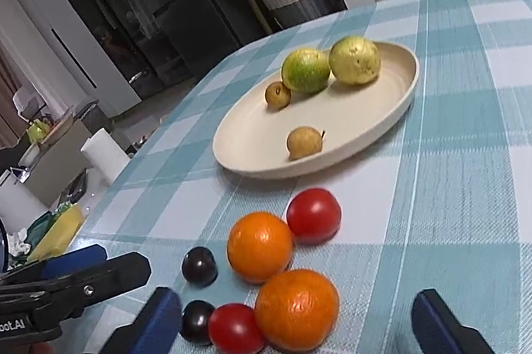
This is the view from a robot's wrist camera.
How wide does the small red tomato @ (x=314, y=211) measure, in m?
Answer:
0.031 m
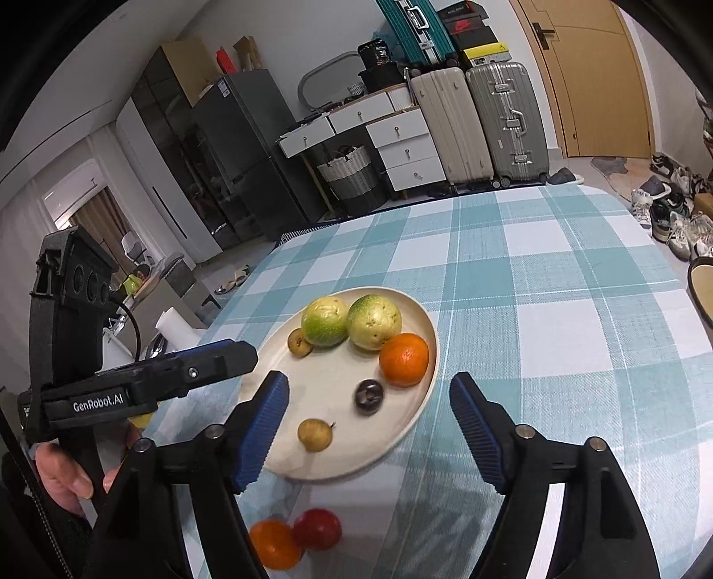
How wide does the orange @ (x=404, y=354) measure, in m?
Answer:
0.036 m
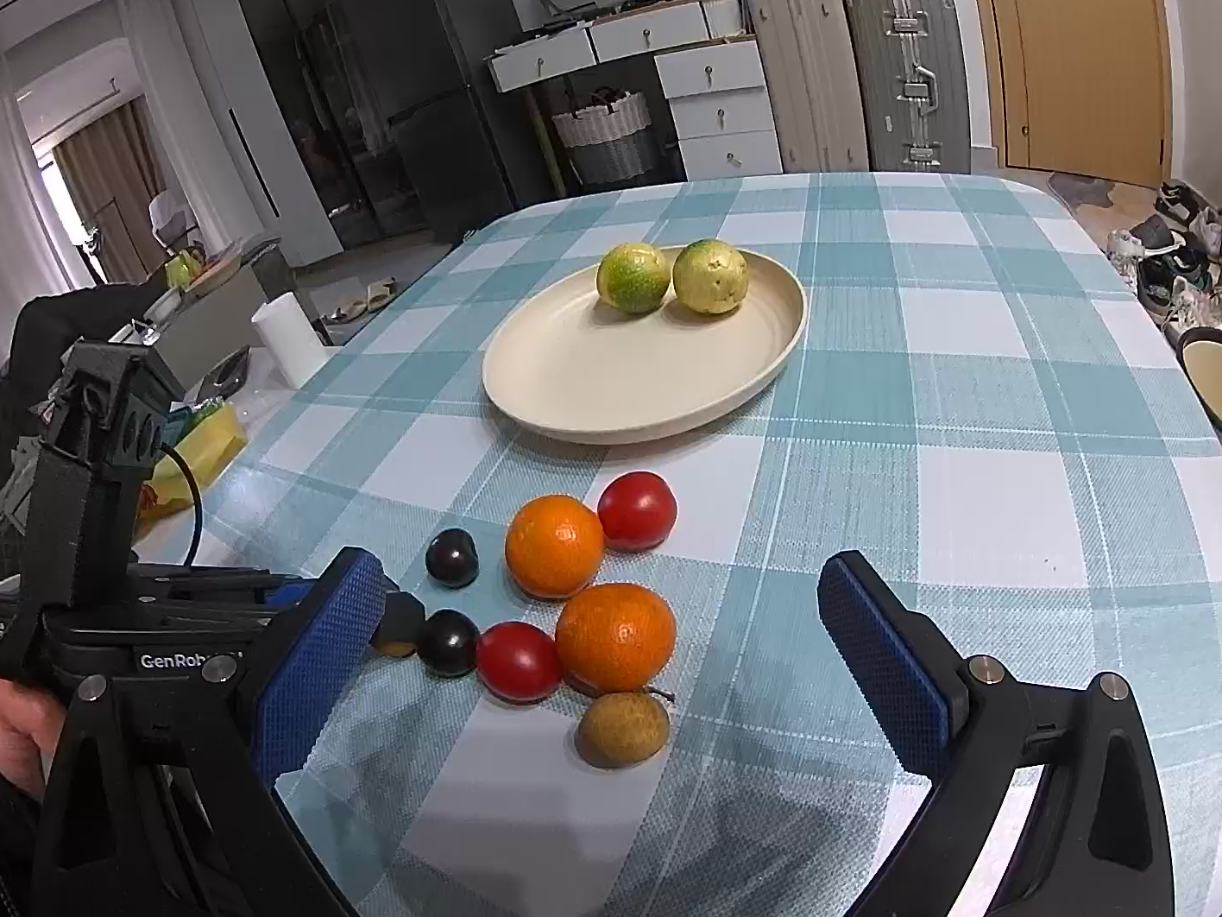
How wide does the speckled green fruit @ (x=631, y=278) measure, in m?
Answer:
0.046 m
